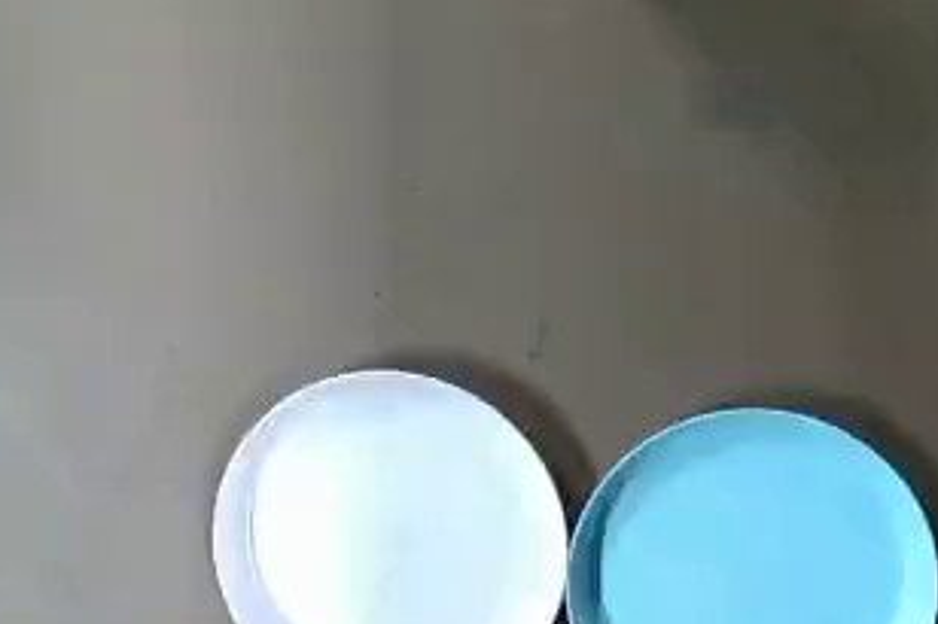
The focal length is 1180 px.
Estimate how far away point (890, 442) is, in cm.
58.3
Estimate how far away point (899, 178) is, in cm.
56.2
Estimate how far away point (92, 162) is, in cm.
60.2
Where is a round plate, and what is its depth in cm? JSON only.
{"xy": [388, 537], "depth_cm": 61.6}
